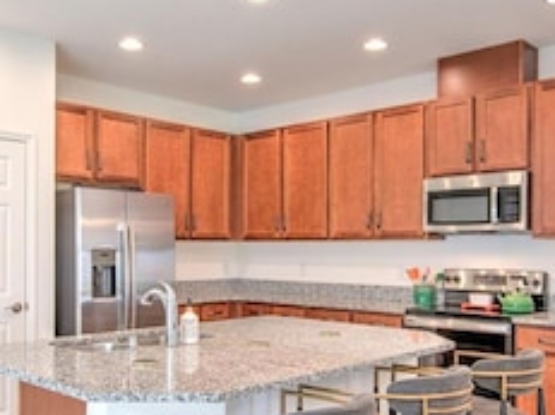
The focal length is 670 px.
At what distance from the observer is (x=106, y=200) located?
476 centimetres

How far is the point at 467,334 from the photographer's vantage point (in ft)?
14.9

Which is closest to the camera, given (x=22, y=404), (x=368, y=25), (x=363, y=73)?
(x=22, y=404)

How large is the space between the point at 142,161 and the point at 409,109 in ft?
7.10

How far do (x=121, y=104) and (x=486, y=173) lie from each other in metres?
3.14

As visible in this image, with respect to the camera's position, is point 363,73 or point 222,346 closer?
point 222,346

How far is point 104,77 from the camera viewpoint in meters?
5.61

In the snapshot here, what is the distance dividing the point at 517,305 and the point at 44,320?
326cm

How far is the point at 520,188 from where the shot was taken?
15.1 feet

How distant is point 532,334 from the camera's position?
4.25 m

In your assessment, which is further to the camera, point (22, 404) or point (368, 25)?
point (368, 25)

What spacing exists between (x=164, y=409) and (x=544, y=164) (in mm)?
3221

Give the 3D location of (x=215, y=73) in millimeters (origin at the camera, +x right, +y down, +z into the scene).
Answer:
(-524, -1069, 5484)

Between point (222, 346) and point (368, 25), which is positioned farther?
point (368, 25)

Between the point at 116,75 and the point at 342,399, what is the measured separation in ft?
12.7

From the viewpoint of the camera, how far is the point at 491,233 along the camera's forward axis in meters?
5.08

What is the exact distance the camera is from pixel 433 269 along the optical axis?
547 cm

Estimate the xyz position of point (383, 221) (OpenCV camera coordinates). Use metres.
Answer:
(0.82, 0.13, 5.39)

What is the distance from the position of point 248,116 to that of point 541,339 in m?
3.79

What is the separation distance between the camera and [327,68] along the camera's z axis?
17.9ft

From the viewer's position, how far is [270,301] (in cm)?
649

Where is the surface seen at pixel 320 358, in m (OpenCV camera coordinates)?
(0.16, 0.60, 2.59)

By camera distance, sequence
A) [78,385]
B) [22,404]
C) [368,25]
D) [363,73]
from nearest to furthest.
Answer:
[78,385] < [22,404] < [368,25] < [363,73]
